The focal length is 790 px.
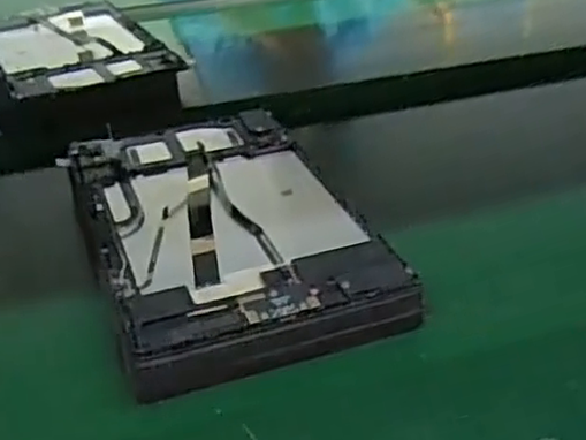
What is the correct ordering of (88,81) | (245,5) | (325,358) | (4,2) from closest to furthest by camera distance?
(325,358) → (88,81) → (245,5) → (4,2)

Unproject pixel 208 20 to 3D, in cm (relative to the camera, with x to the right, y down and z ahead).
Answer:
(-14.4, -34.3, 134.3)

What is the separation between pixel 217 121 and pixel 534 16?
1459 millimetres

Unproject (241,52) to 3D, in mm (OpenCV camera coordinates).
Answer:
(-92, -298, 1397)

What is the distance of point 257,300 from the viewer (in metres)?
0.393

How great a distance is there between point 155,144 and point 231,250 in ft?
0.481

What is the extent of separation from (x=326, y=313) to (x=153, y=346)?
8.5 centimetres

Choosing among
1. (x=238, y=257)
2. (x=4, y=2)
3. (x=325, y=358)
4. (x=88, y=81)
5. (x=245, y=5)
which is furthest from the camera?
(x=4, y=2)

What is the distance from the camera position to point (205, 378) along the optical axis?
368 millimetres

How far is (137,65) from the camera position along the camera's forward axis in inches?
27.43

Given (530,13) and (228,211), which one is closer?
(228,211)

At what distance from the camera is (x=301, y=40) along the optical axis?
1.463 meters

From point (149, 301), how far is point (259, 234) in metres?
0.085

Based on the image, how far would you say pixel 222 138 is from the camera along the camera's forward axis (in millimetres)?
559

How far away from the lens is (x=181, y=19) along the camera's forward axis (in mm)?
1324

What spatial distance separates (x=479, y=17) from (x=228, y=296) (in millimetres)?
1674

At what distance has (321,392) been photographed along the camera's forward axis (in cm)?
37.1

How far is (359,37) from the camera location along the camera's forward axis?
1536 millimetres

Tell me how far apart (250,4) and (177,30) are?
0.437 ft

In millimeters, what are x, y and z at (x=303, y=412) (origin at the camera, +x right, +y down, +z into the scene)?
(5, 88, 359)

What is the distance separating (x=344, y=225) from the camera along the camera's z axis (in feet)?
1.507

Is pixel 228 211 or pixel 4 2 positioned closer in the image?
pixel 228 211

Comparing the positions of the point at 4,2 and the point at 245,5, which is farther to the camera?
the point at 4,2
